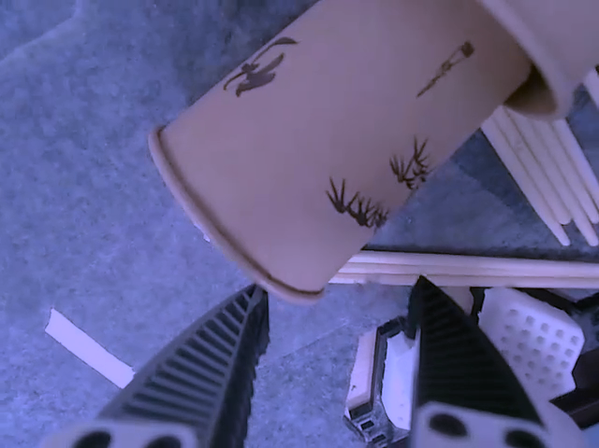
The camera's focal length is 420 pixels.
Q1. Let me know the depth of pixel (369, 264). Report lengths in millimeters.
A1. 196

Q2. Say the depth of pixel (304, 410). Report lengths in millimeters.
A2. 246

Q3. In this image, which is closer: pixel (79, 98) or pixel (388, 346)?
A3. pixel (79, 98)

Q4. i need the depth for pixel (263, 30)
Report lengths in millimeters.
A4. 150

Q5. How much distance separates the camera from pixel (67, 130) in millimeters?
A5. 161

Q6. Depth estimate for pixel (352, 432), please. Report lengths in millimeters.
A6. 258

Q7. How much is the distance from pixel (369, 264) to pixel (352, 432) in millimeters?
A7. 124

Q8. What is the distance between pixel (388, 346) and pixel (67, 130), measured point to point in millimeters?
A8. 177

